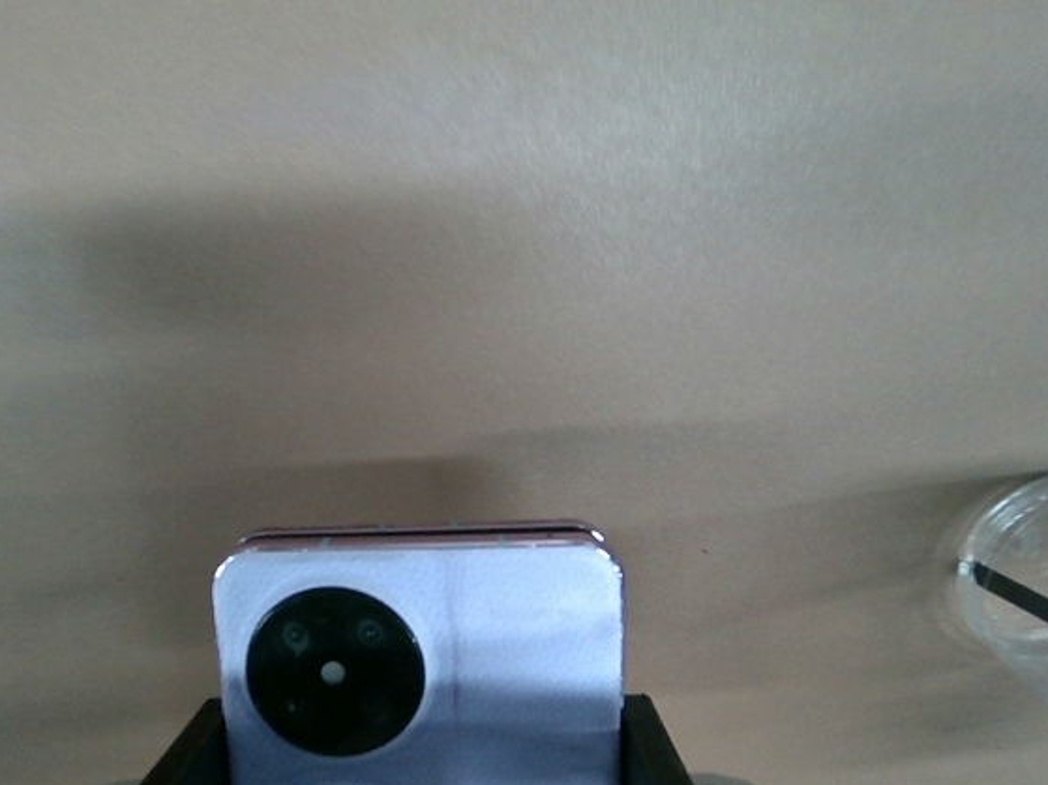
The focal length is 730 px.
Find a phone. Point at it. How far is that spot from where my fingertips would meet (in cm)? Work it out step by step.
Where the fingertips would meet: pixel (429, 716), depth ~ 16.4 cm
Phone: pixel (424, 675), depth ~ 12.9 cm
Ahead = object depth - fingertip depth = 12.9 - 16.4 = -3.5 cm
Right of the fingertips ~ 0.1 cm
Down from the fingertips ~ -2.0 cm
Straight-line distance = sqrt(ahead**2 + right**2 + down**2) = sqrt((-3.5)**2 + 0.1**2 + (-2.0)**2) = 4.0 cm
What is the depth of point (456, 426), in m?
0.193
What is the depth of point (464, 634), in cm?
12.8
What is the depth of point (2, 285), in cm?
17.6
